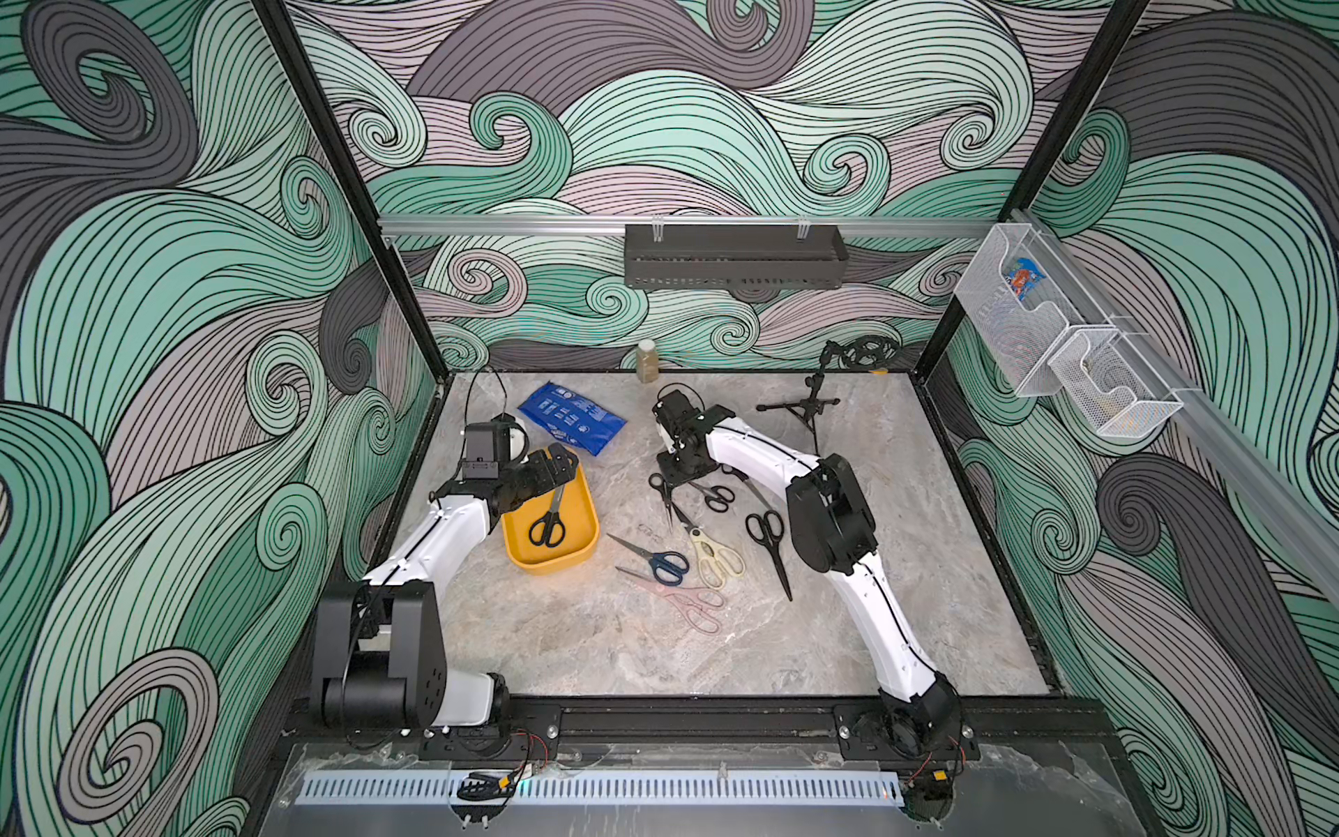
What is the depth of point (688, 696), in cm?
79.2
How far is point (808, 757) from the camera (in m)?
0.728
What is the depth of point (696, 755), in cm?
73.6
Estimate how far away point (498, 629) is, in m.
0.850
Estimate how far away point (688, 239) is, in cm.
97.4
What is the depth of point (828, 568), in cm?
62.2
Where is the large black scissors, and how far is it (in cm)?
(759, 527), 96.9 cm
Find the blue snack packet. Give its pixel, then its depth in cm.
(573, 419), 110.6 cm
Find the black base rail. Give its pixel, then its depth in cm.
(1021, 729), 75.9 cm
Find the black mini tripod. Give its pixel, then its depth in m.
(810, 406), 1.076 m
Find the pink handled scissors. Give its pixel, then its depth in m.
(699, 605), 0.871 m
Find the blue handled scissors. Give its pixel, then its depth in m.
(668, 567), 0.912 m
